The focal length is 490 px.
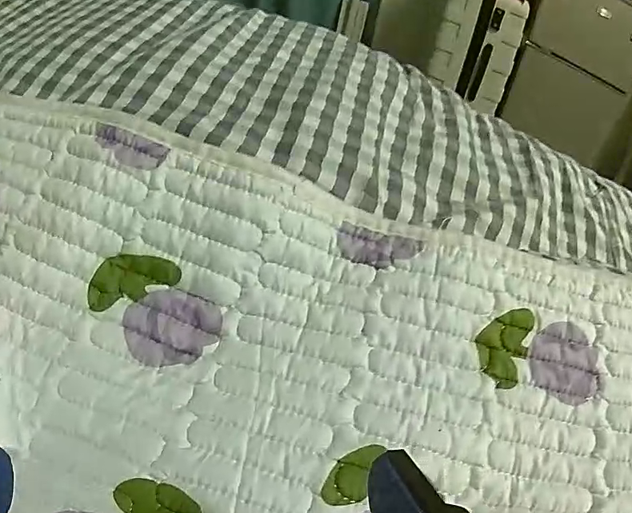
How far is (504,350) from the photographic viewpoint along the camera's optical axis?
0.224 metres

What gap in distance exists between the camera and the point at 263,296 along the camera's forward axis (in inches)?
9.35

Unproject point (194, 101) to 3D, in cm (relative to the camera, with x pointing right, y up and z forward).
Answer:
(-7.0, 9.6, 28.6)

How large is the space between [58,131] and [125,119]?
40 mm

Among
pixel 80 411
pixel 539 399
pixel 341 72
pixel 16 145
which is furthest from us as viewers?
pixel 341 72

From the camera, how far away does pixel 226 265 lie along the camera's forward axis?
238 mm

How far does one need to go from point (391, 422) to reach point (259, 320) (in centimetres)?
7.9

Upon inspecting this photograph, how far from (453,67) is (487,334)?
4.948 feet

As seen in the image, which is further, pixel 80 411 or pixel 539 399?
pixel 539 399

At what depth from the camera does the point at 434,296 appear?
0.240m

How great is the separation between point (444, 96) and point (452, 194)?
120 millimetres

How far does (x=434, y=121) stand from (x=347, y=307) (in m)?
0.182

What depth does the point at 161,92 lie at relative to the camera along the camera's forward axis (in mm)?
282

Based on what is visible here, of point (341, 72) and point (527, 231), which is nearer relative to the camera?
point (527, 231)

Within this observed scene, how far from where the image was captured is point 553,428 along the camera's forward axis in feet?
0.656

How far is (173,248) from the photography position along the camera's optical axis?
0.775ft

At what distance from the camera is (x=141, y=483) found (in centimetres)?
17.0

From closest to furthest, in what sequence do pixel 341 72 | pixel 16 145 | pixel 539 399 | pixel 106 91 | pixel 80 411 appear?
pixel 80 411 → pixel 539 399 → pixel 16 145 → pixel 106 91 → pixel 341 72

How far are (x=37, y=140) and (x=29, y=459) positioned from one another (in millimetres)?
177

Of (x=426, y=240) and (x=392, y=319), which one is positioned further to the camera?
(x=426, y=240)

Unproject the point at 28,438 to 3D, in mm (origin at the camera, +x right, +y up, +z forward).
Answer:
(-118, -76, 171)

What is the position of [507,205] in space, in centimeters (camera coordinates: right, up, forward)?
(12.9, 3.5, 31.0)

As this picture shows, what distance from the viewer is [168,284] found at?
23.3cm
